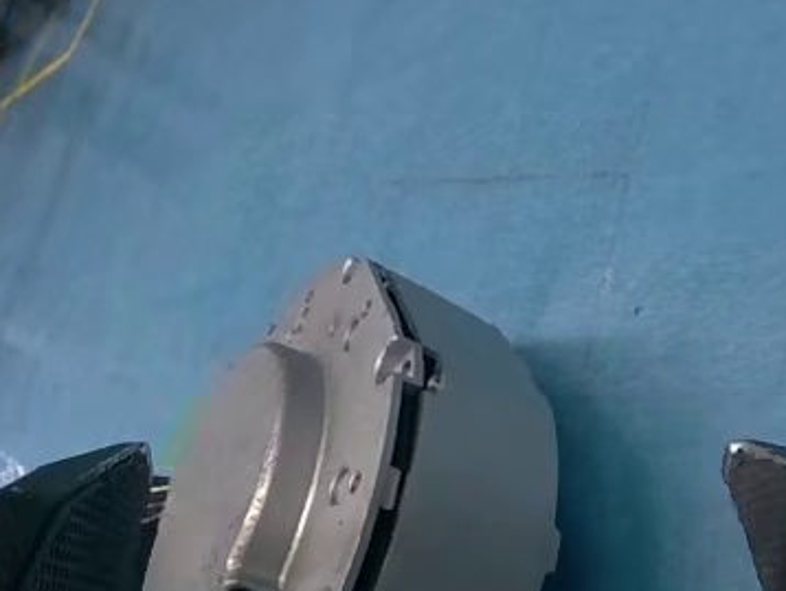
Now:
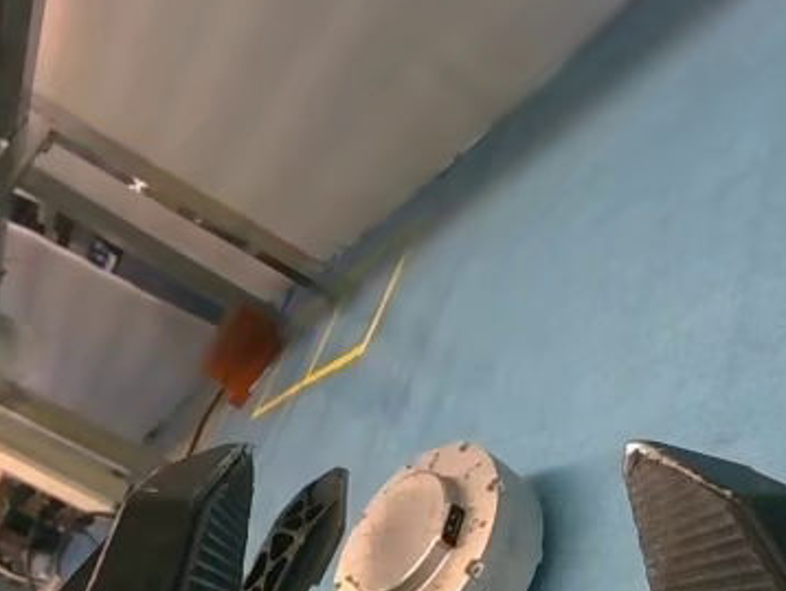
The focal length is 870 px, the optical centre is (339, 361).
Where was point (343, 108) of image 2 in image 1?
out of view
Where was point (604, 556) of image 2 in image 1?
[244, 219]
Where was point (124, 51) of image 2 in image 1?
out of view
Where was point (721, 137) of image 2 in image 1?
out of view
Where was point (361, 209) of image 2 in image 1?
out of view
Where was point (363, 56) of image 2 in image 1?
out of view
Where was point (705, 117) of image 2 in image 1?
out of view
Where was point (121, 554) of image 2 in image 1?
on the gripper
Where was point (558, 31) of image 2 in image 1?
out of view
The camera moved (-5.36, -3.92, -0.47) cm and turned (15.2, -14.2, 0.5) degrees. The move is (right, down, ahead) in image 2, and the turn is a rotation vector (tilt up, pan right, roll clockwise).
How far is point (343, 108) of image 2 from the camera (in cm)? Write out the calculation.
Match in image 1: out of view, so can't triangulate
Estimated depth ≈ 82.0 cm
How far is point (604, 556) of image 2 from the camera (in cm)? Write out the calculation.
Match in image 1: (244, 219)
Lens distortion: small
Corrected for the turn = (244, 219) rotated by (-15.2, 14.2, -0.5) degrees = (462, 452)
Parallax in x = 462 - 604 = -142 px
Pixels from centre = 462 - 339 = 123 px
Depth = (focal length · move right - pixels from centre · move ahead) / parallax = (870 · (-5.36) - 123 · (-0.47)) / (-142) = (-4663.2 - (-57.81)) / (-142) = -4605.39 / (-142) = 32.4 cm
